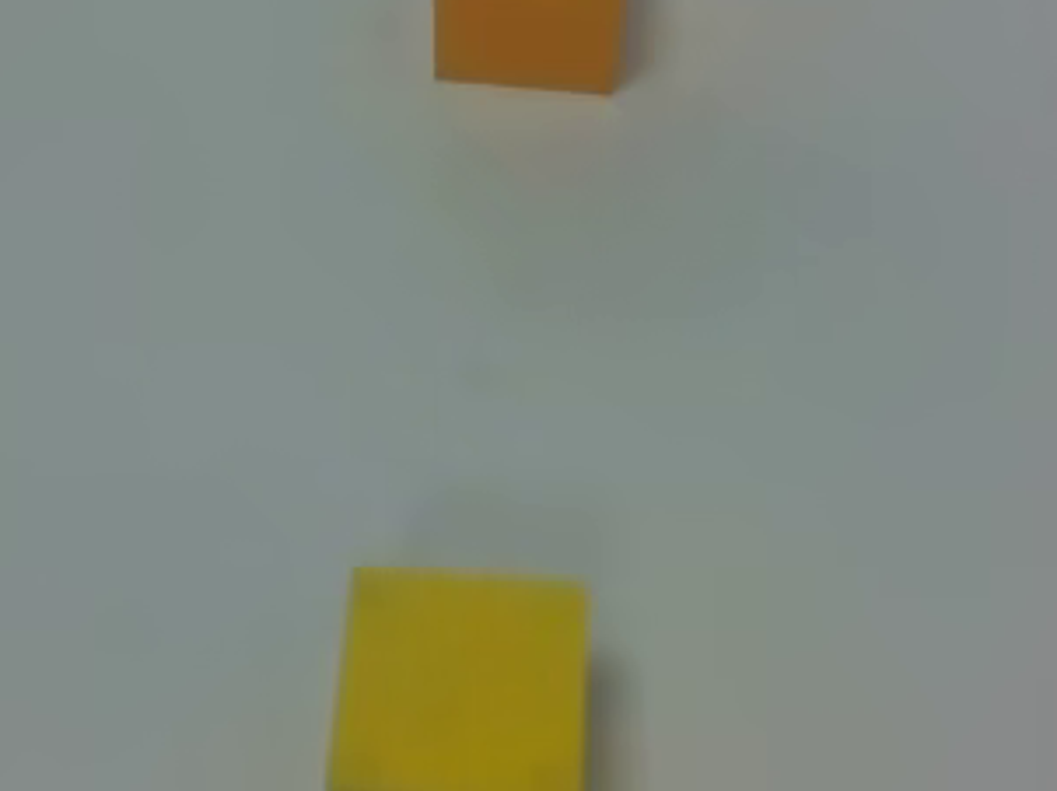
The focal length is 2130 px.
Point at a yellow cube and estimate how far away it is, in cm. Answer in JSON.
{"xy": [453, 775], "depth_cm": 28.4}
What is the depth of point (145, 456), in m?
0.350
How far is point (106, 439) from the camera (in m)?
0.352
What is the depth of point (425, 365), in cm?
35.9
